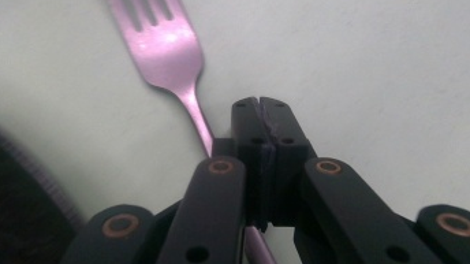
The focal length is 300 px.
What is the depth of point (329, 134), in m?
0.116
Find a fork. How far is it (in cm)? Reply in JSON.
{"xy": [160, 38], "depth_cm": 10.9}
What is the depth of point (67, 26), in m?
0.105
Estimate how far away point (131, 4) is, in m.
0.108
